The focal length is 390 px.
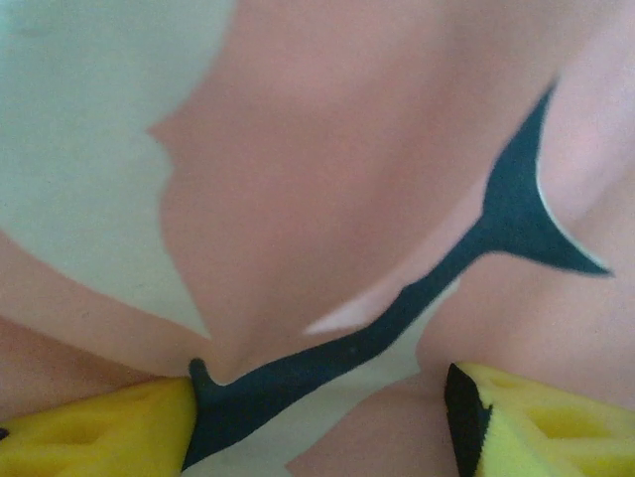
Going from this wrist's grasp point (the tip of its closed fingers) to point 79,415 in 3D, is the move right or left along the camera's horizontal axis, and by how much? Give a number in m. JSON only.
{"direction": "left", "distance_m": 0.044}

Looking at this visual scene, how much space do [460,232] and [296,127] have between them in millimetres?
43

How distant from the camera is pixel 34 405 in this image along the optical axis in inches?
3.30

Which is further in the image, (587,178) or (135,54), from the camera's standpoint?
(587,178)

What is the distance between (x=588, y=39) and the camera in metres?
0.078

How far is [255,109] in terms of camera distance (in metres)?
0.072

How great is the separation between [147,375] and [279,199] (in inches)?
1.91

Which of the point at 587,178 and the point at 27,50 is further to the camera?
the point at 587,178

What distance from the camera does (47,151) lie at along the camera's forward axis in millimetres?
68

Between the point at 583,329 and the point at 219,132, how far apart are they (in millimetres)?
104

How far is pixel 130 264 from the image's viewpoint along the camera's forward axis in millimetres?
78

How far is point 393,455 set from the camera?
98 mm

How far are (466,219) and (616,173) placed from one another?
38mm

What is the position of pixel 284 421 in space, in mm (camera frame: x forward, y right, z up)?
(94, -7, -44)

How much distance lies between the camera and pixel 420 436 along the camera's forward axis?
0.318 feet

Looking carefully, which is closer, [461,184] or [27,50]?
[27,50]

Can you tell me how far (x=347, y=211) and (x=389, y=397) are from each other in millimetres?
48

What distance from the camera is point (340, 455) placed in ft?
0.317

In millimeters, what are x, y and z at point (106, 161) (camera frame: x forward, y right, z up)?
(70, -37, 14)

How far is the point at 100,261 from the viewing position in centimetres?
7.7

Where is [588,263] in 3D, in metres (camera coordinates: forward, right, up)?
(0.098, 0.070, -0.006)

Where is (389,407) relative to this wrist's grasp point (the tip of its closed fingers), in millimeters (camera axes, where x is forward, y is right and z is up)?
(2, 18, -7)

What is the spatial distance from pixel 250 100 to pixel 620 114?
8.0 cm

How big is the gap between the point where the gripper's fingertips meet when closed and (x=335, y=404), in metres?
0.007
